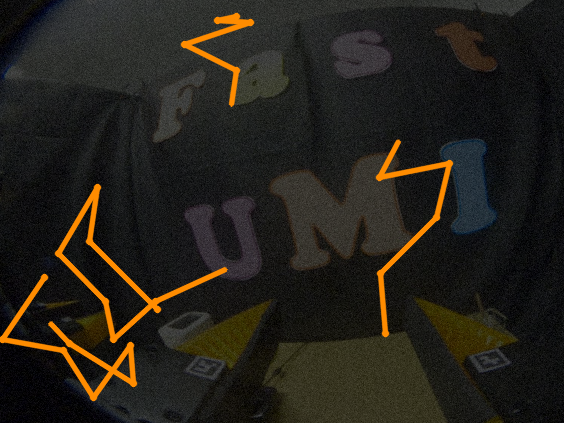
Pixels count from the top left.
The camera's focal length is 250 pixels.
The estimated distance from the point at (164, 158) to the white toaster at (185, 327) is 27.0 in.
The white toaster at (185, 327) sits 28.5 in from the camera.
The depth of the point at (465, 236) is 22.5 in.
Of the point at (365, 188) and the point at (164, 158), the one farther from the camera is the point at (164, 158).
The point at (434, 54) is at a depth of 19.6 in.
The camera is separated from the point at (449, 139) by 21.4 in.
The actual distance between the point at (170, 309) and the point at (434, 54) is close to 57.8 in.
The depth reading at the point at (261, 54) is 27.3 in.
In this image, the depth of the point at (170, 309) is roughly 35.9 in.
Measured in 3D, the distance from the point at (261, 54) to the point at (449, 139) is 27.6 in.
